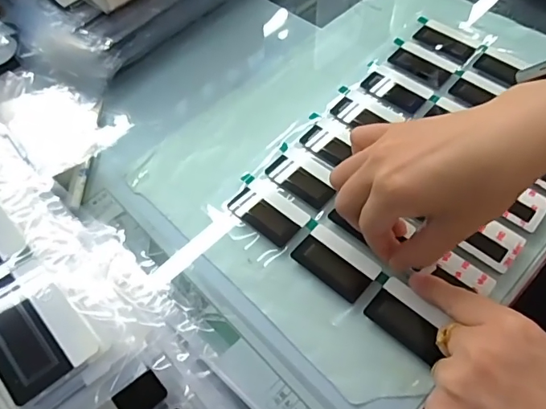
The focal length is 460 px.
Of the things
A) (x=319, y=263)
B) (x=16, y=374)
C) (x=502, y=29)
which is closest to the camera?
(x=16, y=374)

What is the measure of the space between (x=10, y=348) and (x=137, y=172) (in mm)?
207

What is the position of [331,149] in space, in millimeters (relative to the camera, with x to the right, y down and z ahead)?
(46, -43, 367)

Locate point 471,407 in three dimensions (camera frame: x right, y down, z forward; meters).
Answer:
(0.092, 0.094, 0.213)

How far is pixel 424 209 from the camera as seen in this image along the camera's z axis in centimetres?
25.3

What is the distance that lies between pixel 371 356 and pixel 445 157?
13.1cm

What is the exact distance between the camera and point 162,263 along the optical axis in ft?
1.057

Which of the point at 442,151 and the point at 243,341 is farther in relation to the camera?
the point at 243,341

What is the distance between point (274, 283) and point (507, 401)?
0.503 ft

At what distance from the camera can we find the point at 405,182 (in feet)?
0.812

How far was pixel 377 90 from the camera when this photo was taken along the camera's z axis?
1.303ft

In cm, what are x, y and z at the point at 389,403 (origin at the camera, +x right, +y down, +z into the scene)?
(6.9, 11.9, 27.4)

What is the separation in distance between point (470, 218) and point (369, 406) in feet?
0.410

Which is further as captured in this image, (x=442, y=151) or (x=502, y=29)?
(x=502, y=29)

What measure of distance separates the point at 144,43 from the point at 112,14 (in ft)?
0.112

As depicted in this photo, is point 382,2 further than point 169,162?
Yes

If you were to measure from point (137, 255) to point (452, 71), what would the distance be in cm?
30.8

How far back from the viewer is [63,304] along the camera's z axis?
0.196m

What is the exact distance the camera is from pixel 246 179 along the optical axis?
1.164 feet

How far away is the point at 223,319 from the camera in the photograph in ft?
0.993

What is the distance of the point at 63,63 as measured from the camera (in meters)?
0.391

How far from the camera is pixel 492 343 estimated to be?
222 mm

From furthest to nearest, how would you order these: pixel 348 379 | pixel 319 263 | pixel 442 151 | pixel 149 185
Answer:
pixel 149 185
pixel 319 263
pixel 348 379
pixel 442 151
